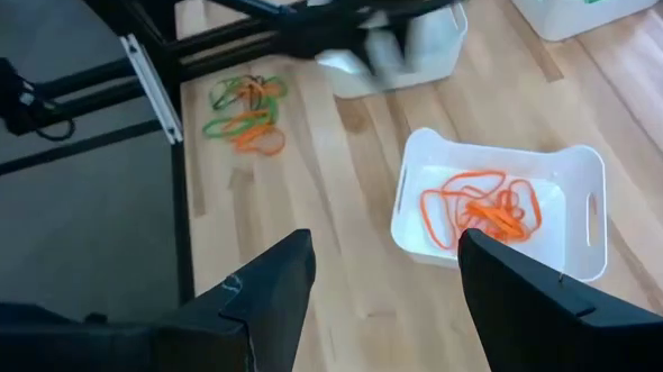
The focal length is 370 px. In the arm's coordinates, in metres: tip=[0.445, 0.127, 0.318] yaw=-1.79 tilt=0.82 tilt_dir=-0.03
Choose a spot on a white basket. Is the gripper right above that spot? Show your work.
White basket: at (563, 172)
Going straight down, the gripper lands at: (424, 328)
Gap right in the image ≈ 0.168 m
Gap up in the image ≈ 0.160 m
Image right, in the arm's axes = (cos(yaw), sin(yaw)) = (cos(-1.79), sin(-1.79)) = (-0.217, -0.976)
Image up, in the arm's axes = (-sin(yaw), cos(yaw)) = (0.976, -0.217)
Move = gap right × image right + gap up × image up = 0.168 × (-0.217, -0.976) + 0.160 × (0.976, -0.217) = (0.120, -0.199) m
Target = tip + move = (0.445, 0.127) + (0.120, -0.199) = (0.565, -0.072) m
Distance to move = √(0.120² + (-0.199)²) = 0.232 m
Lined up (within 0.02 m)? 0.232 ≥ 0.02, so no
